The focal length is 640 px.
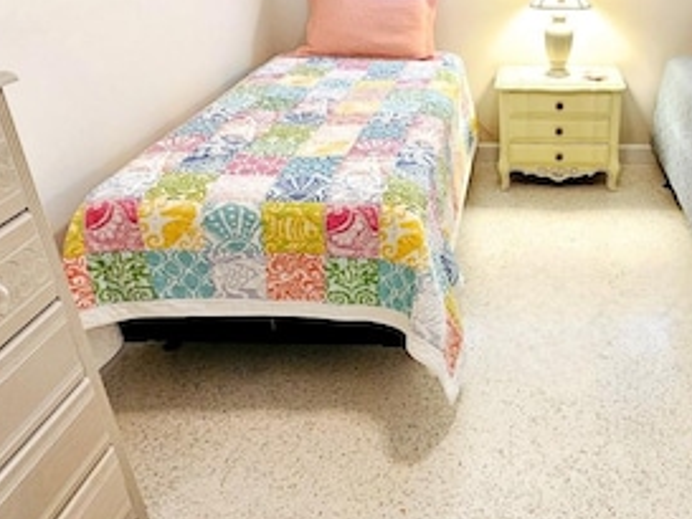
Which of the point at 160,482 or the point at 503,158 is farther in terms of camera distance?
the point at 503,158

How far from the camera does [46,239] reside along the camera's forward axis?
1329 millimetres

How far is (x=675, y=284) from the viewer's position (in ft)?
6.92

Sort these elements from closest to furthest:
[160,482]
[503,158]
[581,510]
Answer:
[581,510]
[160,482]
[503,158]

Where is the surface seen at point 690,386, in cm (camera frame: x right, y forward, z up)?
(98, 170, -37)

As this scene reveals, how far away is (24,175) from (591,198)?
87.8 inches

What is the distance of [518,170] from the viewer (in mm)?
2891

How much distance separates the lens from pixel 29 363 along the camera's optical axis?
4.30ft

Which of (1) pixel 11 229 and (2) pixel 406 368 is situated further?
(2) pixel 406 368

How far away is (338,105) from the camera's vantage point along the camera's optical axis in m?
2.36

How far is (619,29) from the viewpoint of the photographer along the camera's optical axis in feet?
9.08

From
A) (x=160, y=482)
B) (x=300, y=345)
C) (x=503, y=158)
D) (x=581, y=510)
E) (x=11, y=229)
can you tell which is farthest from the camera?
(x=503, y=158)

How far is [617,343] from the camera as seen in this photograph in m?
1.91

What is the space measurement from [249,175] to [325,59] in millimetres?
1255

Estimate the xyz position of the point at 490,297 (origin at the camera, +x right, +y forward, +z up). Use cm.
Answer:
(52, 224, -13)

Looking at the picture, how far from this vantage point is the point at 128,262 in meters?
1.88

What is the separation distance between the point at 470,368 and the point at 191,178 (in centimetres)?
95

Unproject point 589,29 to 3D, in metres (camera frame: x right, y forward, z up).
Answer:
(1.16, 2.82, 1.11)

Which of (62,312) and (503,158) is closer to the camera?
(62,312)

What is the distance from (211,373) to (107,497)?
613 mm

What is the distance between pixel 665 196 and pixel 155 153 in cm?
208

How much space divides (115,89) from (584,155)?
6.00 feet

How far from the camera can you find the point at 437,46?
3.07 meters
